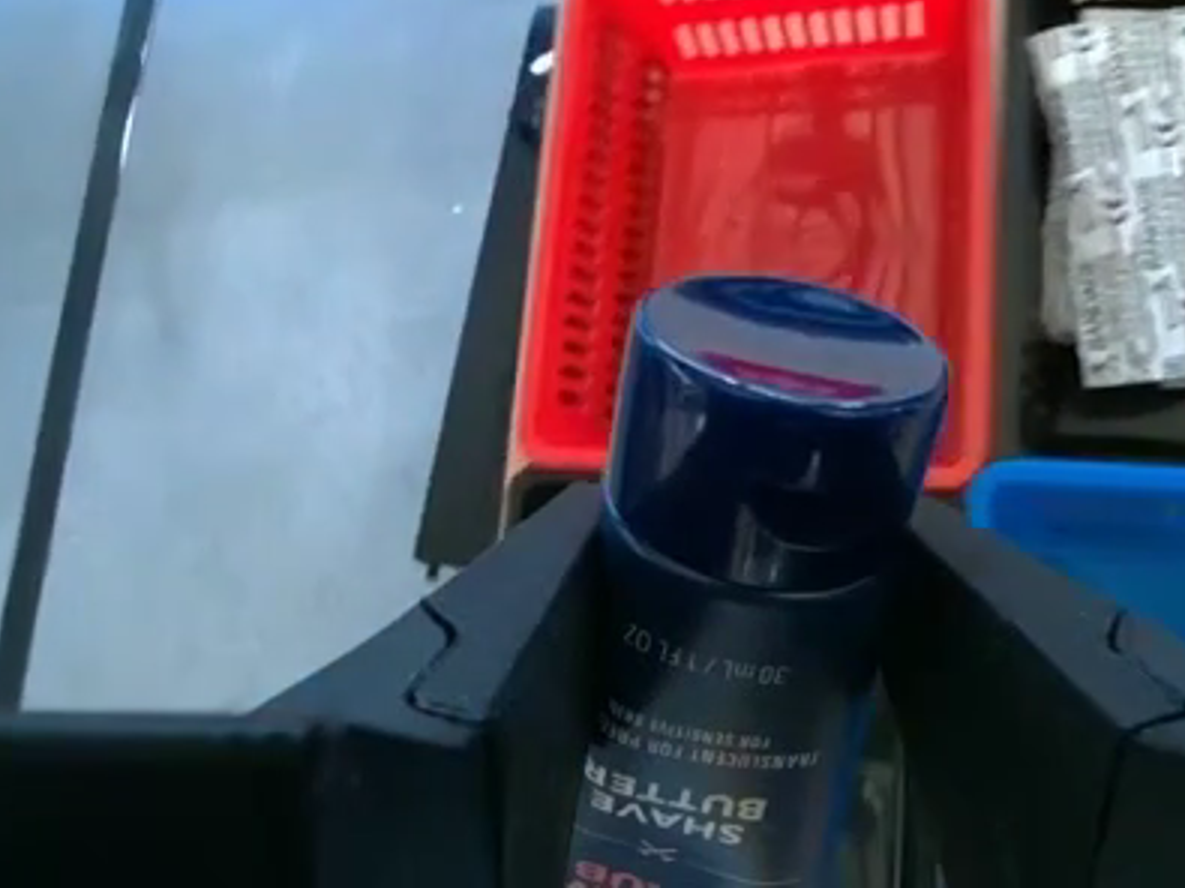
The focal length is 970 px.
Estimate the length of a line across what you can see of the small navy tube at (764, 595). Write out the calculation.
Real size ≈ 2.5 cm
Endpoints: (607, 571), (882, 614)
Size in pixels = √((882 - 607)² + (614 - 571)²) = 278 px
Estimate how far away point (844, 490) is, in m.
0.08
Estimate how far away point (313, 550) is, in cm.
130.1
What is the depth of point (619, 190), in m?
0.29
